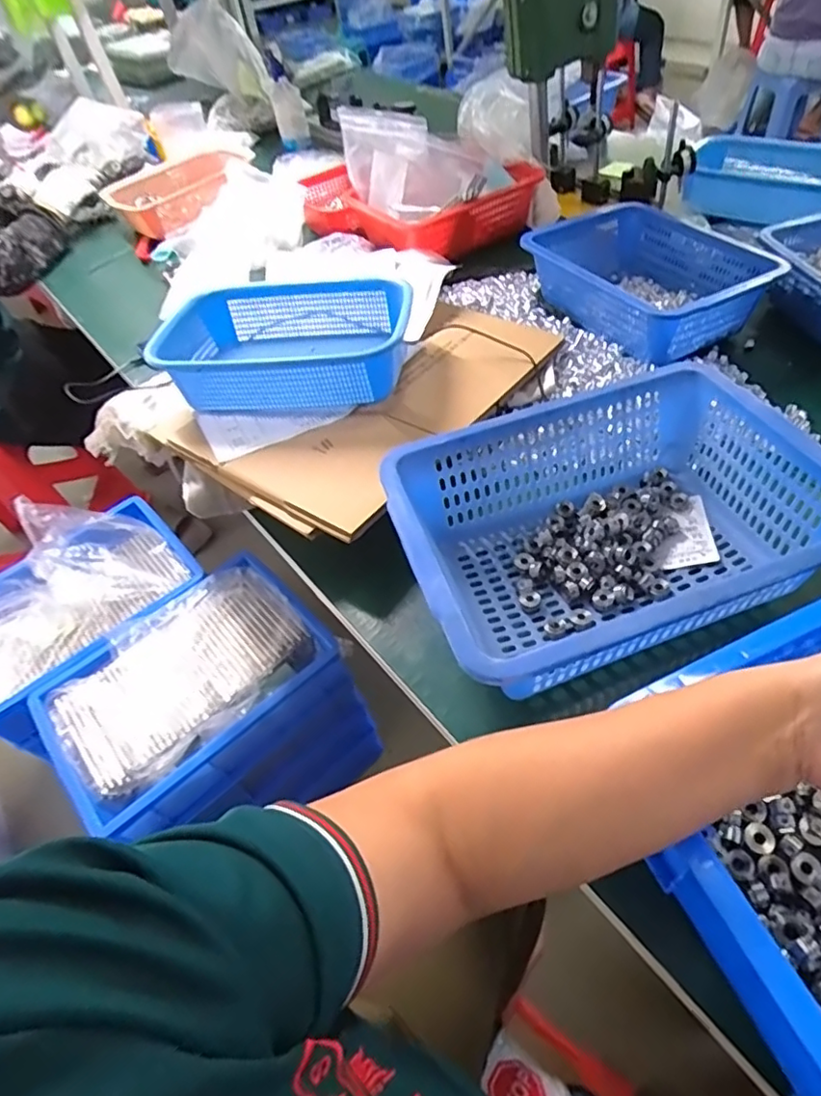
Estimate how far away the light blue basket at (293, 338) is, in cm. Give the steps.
Opposite edges: (143, 354), (405, 339)
Actual span ≈ 32.9 cm
Span in the image = sqrt((405 - 143)^2 + (354 - 339)^2) = 262 px
Focal length ≈ 600 px
Distance = focal length * actual span / span in the image = 600 * 32.9 / 262 = 75.3 cm
